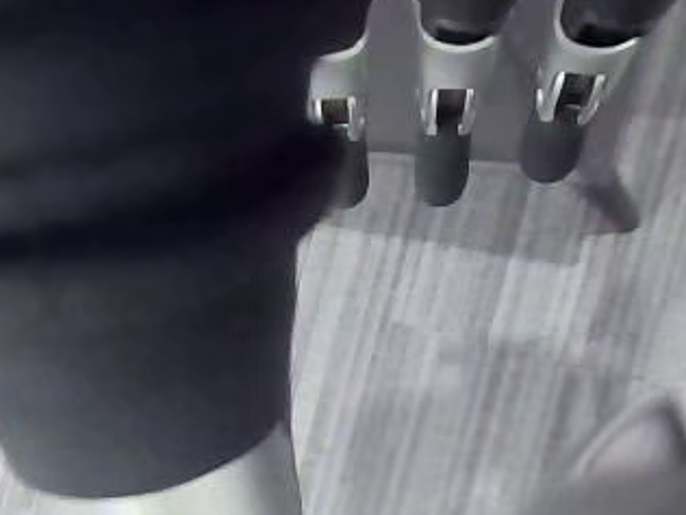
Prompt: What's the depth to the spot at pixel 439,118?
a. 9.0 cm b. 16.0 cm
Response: b. 16.0 cm

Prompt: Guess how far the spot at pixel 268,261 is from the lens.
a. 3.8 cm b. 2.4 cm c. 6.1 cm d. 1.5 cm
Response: c. 6.1 cm

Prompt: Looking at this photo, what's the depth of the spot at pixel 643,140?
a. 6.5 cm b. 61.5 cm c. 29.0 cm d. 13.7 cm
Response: b. 61.5 cm

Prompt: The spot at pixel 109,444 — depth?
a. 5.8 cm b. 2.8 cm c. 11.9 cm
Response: a. 5.8 cm

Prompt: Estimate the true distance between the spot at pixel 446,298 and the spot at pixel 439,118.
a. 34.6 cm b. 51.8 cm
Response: b. 51.8 cm

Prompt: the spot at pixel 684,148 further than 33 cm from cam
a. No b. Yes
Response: b. Yes

